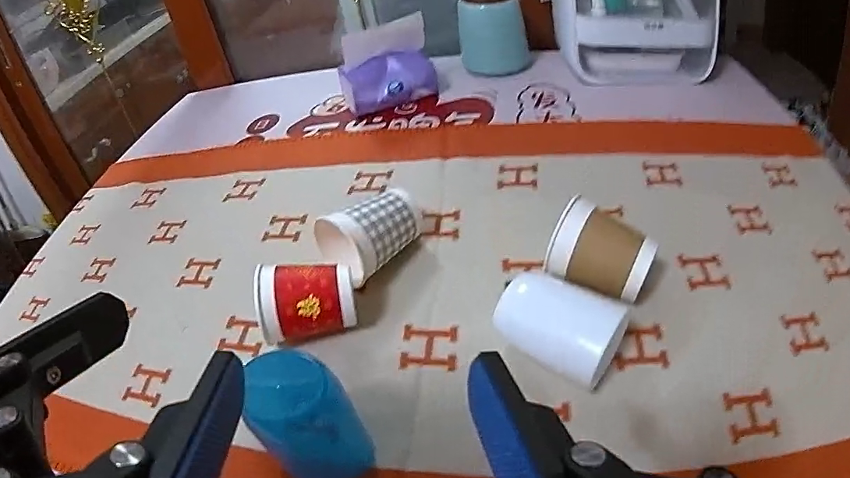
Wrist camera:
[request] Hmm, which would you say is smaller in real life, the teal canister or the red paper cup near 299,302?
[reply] The red paper cup
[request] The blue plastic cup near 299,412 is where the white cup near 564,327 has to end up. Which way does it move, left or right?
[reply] Left
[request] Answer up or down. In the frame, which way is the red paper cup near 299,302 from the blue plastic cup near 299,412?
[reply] Up
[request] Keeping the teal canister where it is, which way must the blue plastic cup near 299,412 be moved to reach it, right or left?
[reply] Right
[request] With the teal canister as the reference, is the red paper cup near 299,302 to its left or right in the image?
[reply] Left
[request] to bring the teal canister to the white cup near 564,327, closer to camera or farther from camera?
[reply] Closer
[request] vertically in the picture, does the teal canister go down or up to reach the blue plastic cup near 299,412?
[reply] Down
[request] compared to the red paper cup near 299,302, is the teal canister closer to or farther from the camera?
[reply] Farther
